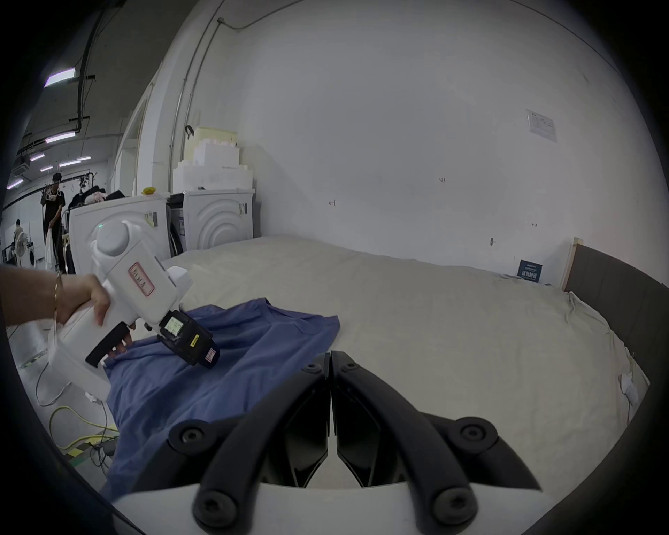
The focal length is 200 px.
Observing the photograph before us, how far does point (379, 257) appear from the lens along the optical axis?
1018 millimetres

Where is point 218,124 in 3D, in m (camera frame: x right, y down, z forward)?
(-1.182, -1.464, 1.439)

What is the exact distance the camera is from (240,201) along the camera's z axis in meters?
1.207

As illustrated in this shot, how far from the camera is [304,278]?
25.89 inches

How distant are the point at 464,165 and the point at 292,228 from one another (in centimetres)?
117.2

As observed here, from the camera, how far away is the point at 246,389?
0.741ft

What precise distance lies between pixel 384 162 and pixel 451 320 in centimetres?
92.0

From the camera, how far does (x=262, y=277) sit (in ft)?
2.087

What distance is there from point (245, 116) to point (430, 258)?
185.7 cm

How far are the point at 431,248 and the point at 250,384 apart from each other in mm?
1065

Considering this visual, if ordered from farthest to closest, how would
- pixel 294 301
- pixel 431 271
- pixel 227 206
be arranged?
pixel 227 206 > pixel 431 271 > pixel 294 301

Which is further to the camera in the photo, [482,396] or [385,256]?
[385,256]

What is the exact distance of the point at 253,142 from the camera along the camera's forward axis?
1.322m

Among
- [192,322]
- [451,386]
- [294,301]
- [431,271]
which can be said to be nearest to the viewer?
[192,322]

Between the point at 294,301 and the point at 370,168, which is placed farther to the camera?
the point at 370,168

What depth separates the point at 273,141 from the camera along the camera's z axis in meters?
1.250

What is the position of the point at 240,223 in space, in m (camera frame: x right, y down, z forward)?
(-0.652, -0.309, 1.260)

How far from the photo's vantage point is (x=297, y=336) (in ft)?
1.227

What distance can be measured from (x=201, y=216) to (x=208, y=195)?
0.133 m

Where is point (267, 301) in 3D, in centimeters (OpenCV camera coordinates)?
(-16.8, 8.4, 47.6)

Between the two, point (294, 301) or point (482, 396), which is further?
point (294, 301)

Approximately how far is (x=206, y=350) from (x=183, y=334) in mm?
39

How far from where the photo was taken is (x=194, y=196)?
0.882 m
